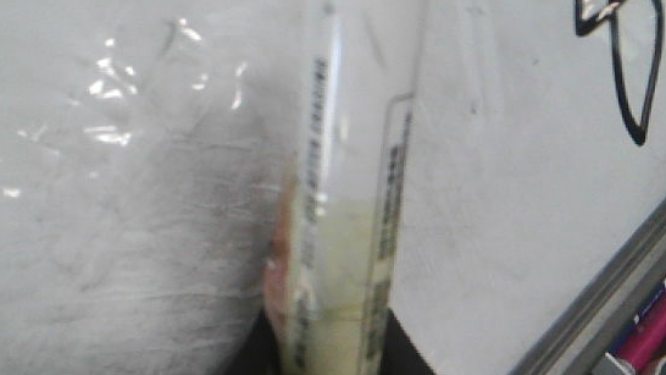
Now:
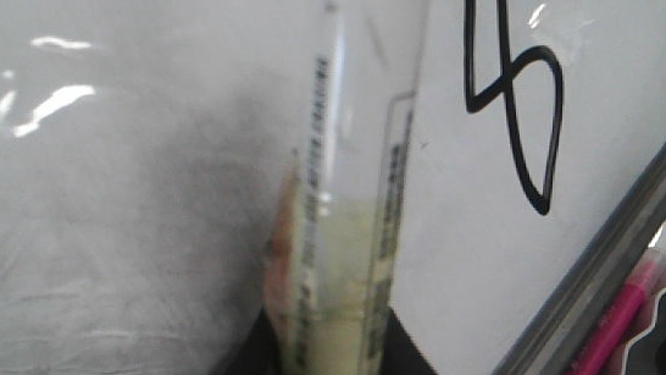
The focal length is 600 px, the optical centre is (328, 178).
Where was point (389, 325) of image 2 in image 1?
on the gripper
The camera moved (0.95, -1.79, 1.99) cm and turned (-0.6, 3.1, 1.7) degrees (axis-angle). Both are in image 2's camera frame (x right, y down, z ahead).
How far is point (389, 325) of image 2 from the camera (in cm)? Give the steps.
Match in image 1: it moves with the camera, so can't triangulate
Estimated depth ≈ 10.1 cm
